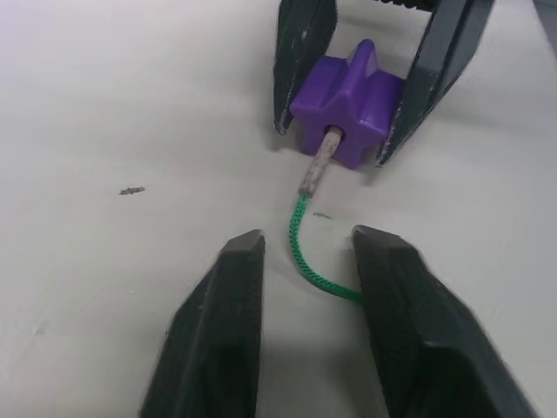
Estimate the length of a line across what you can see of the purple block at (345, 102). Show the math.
Real size ≈ 3.2 cm
Edges: (305, 78), (389, 128)
Size in pixels = √((389 - 305)² + (128 - 78)²) = 98 px
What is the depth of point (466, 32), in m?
0.094
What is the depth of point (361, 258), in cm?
8.5
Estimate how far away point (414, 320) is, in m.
0.062
